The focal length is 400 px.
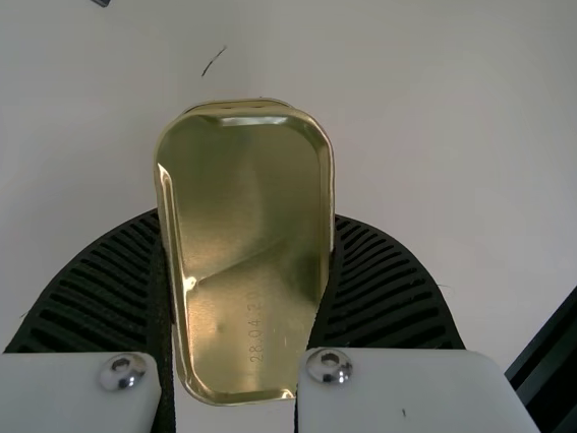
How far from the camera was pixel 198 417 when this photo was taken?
0.298 m

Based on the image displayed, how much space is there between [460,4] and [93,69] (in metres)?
0.232

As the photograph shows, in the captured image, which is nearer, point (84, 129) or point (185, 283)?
point (185, 283)

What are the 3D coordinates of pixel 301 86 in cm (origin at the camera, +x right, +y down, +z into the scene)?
(0.8, -8.2, 25.1)

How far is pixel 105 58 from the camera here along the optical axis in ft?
0.806

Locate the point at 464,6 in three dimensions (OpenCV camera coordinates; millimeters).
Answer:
(108, -129, 242)

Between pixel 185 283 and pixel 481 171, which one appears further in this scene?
pixel 481 171

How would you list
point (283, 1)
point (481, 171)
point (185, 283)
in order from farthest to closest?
point (481, 171) → point (283, 1) → point (185, 283)

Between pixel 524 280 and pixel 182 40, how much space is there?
0.281 metres

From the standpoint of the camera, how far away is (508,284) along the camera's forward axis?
28.1cm

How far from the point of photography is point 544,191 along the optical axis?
0.876ft

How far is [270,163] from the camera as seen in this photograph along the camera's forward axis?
104mm

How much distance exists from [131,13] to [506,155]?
10.06 inches

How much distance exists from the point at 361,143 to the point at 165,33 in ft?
0.467

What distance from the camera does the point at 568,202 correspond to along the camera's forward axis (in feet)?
0.882

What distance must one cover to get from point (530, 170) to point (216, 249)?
241 millimetres

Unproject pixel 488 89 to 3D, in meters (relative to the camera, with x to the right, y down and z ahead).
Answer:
(0.127, -0.081, 0.253)

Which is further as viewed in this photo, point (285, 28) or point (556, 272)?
point (556, 272)

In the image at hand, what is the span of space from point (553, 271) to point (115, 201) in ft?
1.003

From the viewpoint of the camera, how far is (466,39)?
246 millimetres

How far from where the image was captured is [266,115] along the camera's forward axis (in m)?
0.101

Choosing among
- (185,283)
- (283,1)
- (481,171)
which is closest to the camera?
(185,283)

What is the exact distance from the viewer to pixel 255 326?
116 millimetres
